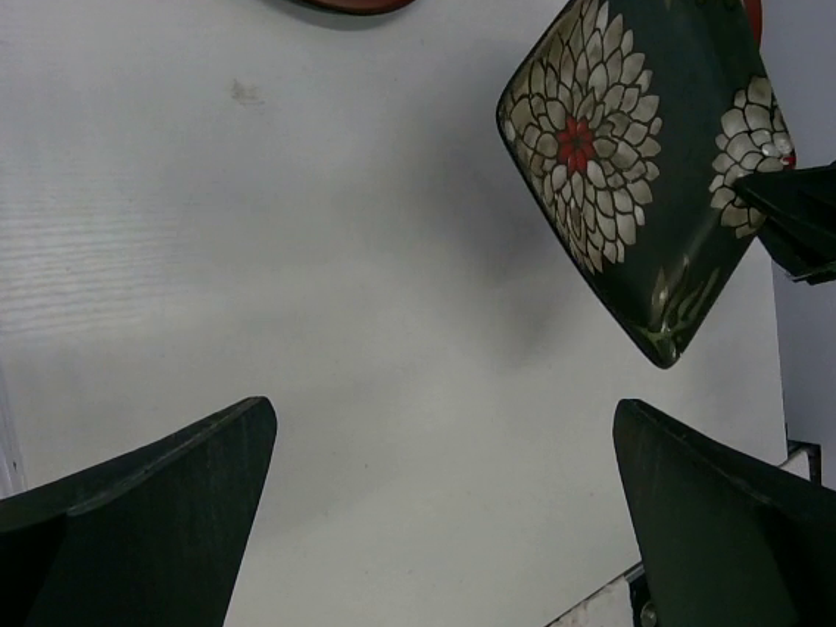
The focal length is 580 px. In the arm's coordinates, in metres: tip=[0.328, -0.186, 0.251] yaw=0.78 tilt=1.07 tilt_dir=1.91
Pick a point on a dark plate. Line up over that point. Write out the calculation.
Dark plate: at (345, 3)
Where the gripper would land: (209, 381)
Gap right in the image ≈ 0.067 m
Gap up in the image ≈ 0.234 m
Image right, in the arm's axes = (cos(yaw), sin(yaw)) = (cos(0.78), sin(0.78)) = (0.711, 0.703)
Image up, in the arm's axes = (-sin(yaw), cos(yaw)) = (-0.703, 0.711)
Move = gap right × image right + gap up × image up = 0.067 × (0.711, 0.703) + 0.234 × (-0.703, 0.711) = (-0.117, 0.213) m
New position = tip + move = (0.328, -0.186) + (-0.117, 0.213) = (0.211, 0.027) m
Distance to move = √((-0.117)² + 0.213²) = 0.243 m
Already lined up (within 0.02 m)? 0.243 ≥ 0.02, so no
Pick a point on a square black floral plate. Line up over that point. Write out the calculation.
Square black floral plate: at (639, 106)
Where the gripper would land: (209, 381)
Gap right in the image ≈ 0.180 m
Gap up in the image ≈ 0.154 m
Image right, in the arm's axes = (cos(yaw), sin(yaw)) = (cos(0.78), sin(0.78)) = (0.711, 0.703)
Image up, in the arm's axes = (-sin(yaw), cos(yaw)) = (-0.703, 0.711)
Move = gap right × image right + gap up × image up = 0.180 × (0.711, 0.703) + 0.154 × (-0.703, 0.711) = (0.020, 0.236) m
New position = tip + move = (0.328, -0.186) + (0.020, 0.236) = (0.348, 0.050) m
Distance to move = √(0.020² + 0.236²) = 0.237 m
Already lined up (within 0.02 m)? 0.237 ≥ 0.02, so no
